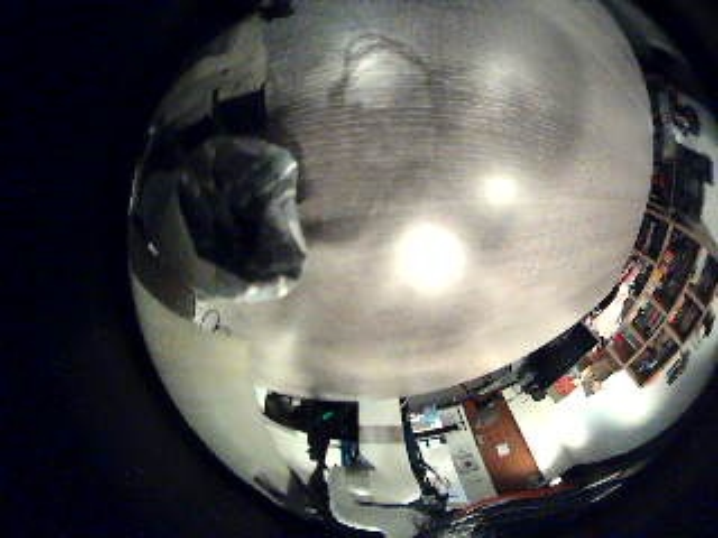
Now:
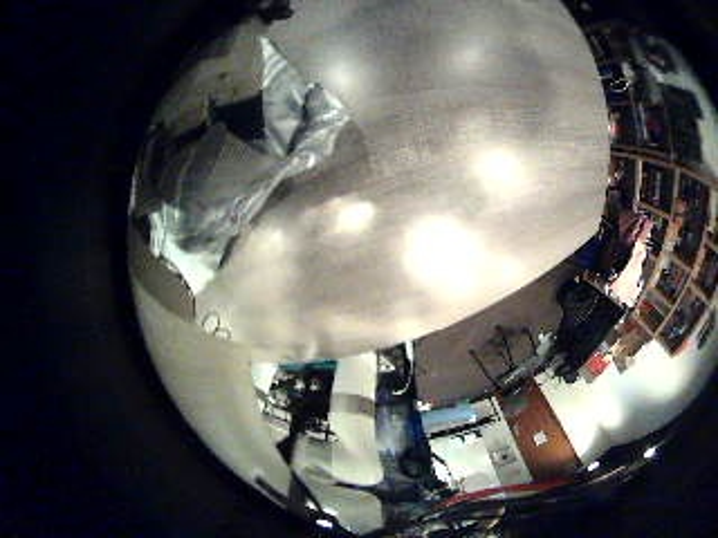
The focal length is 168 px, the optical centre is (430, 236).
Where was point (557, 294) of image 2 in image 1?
hidden
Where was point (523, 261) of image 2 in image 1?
[567, 322]
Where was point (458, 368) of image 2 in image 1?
hidden
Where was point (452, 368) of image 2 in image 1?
hidden
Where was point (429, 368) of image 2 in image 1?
hidden
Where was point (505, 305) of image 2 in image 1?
hidden
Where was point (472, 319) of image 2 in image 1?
hidden
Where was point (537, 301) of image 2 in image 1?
hidden
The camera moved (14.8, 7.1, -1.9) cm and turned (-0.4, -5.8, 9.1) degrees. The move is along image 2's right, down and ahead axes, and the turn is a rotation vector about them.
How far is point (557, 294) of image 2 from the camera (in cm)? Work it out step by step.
In image 1: hidden, so can't triangulate
Depth ≈ 159.7 cm
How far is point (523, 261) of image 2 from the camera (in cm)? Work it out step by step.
In image 1: (567, 322)
Lens distortion: too large to triangulate
Depth ≈ 21.1 cm
